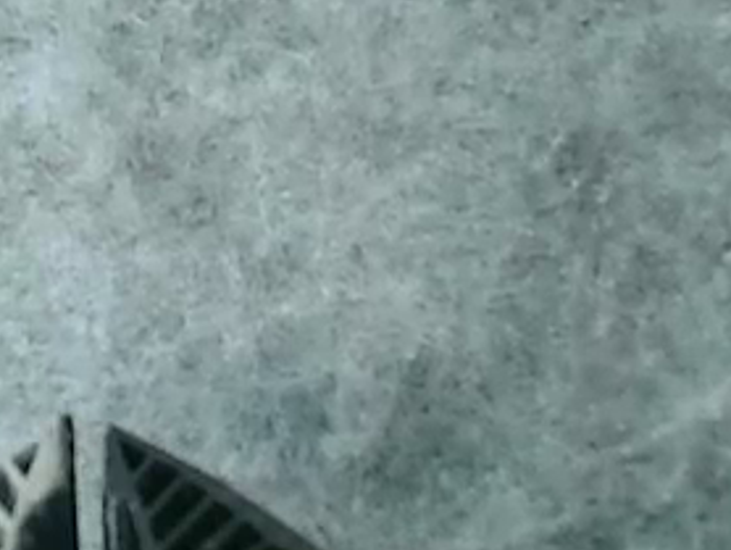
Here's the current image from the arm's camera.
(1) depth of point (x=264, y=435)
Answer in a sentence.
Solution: Seen from the camera, point (x=264, y=435) lies at a depth of 0.167 meters.
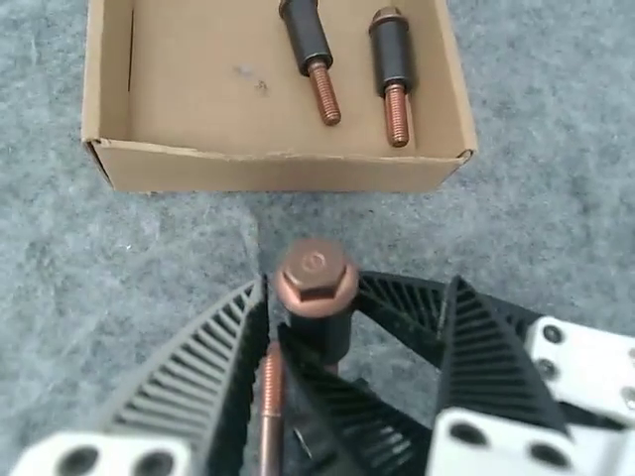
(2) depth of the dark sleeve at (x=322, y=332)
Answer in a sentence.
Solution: Seen from the camera, the dark sleeve at (x=322, y=332) lies at a depth of 0.108 meters.
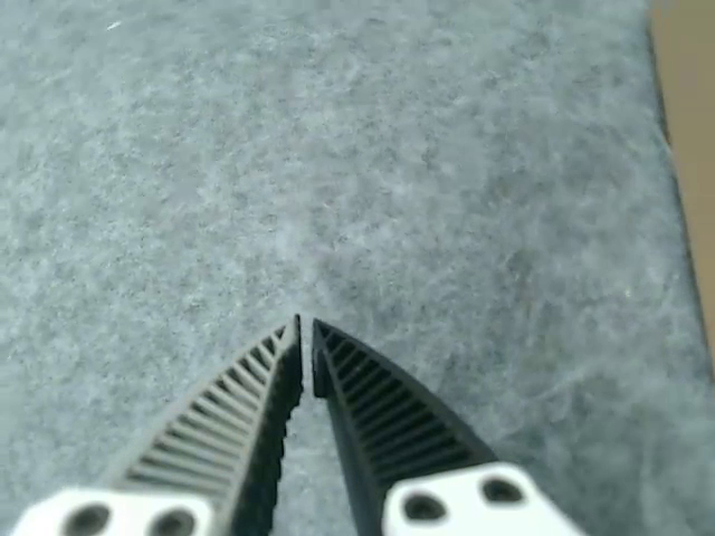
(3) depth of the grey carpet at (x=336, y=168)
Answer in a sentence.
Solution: Seen from the camera, the grey carpet at (x=336, y=168) lies at a depth of 0.193 meters.
